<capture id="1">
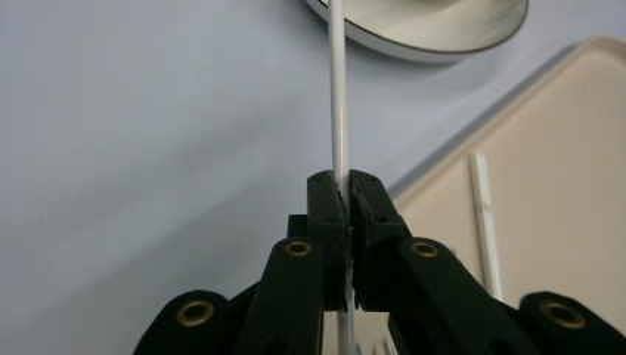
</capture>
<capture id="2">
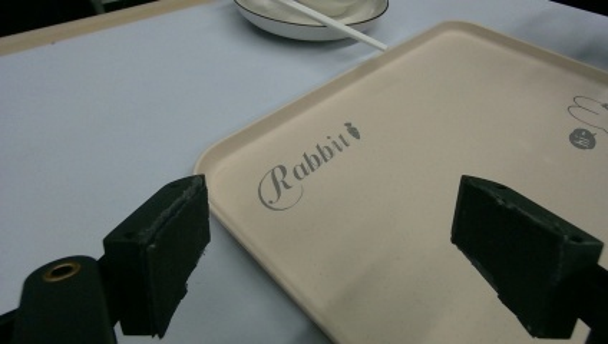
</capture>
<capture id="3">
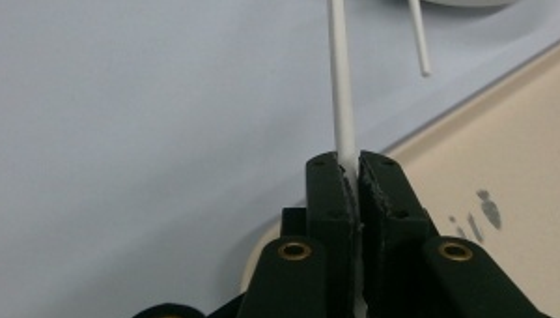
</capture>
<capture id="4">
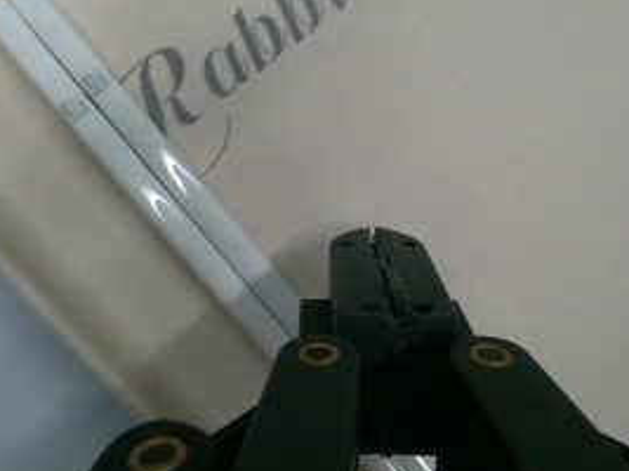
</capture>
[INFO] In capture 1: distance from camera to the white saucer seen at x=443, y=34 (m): 0.236
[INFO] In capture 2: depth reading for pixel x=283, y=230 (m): 0.191
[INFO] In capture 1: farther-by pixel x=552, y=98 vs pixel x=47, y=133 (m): 0.064
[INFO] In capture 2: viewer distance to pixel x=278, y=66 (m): 0.314
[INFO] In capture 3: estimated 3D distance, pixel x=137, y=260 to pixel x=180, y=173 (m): 0.044
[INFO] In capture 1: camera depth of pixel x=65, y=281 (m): 0.145
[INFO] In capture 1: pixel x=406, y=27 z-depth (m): 0.235
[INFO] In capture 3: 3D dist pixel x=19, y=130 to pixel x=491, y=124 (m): 0.242
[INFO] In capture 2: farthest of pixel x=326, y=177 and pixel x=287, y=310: pixel x=326, y=177
